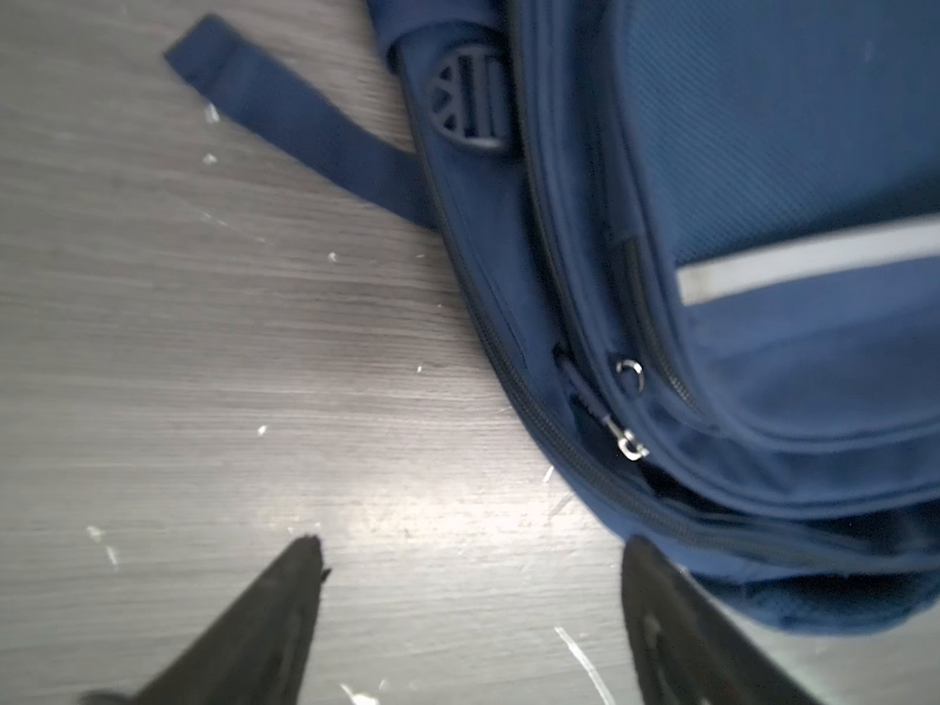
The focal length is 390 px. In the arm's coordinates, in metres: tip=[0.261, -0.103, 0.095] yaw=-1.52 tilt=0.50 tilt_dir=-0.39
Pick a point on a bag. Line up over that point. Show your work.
Bag: pixel (716, 189)
Where the gripper would land: (414, 460)
Error right in the picture ≈ 0.083 m
Error up in the picture ≈ 0.093 m
Picture right, in the arm's axes = (cos(yaw), sin(yaw)) = (cos(-1.52), sin(-1.52)) = (0.051, -0.999)
Picture up, in the arm's axes = (-sin(yaw), cos(yaw)) = (0.999, 0.051)
Move = error right * picture right + error up * picture up = 0.083 * (0.051, -0.999) + 0.093 * (0.999, 0.051) = (0.097, -0.078) m
Goal = tip + move = (0.261, -0.103) + (0.097, -0.078) = (0.358, -0.181) m
Length of the move = sqrt(0.097^2 + (-0.078)^2) = 0.124 m
Already lined up (within 0.02 m)? 0.124 >= 0.02, so no
